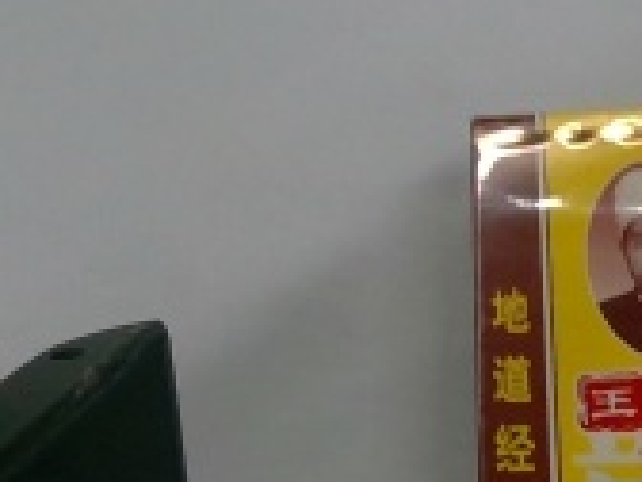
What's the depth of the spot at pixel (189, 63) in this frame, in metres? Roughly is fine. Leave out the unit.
0.19
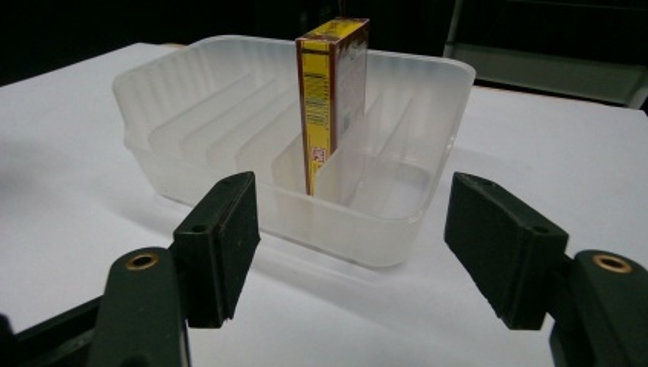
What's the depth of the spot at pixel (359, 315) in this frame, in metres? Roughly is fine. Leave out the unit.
0.19
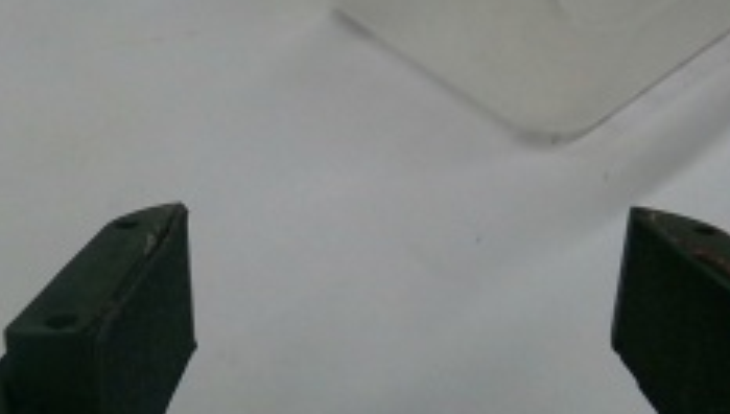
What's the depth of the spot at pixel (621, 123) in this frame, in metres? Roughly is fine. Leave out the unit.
0.24
